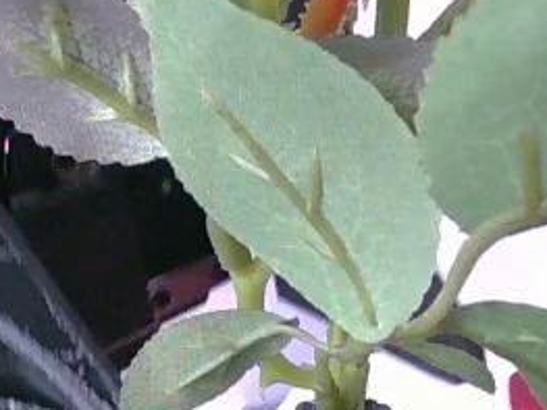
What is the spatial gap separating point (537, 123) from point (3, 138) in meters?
0.148

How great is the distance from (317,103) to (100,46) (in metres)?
0.051

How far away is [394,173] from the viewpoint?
9.9cm

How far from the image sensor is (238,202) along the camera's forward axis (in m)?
0.111

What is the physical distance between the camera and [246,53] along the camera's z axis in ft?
0.334

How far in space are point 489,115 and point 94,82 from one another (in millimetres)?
72

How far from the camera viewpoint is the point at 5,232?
0.163m

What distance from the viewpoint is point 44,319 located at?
15.7cm

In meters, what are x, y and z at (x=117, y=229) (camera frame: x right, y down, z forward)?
(-0.039, 0.007, 0.211)

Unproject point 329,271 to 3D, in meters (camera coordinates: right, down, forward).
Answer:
(0.008, 0.009, 0.110)

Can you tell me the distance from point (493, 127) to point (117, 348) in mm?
148

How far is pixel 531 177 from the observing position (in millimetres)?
88

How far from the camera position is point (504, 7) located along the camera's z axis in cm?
8.0

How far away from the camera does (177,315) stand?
0.754 feet

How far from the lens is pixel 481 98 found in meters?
0.086

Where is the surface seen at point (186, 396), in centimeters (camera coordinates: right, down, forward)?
(-1.4, 3.0, 12.7)

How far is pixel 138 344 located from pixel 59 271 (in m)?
0.031
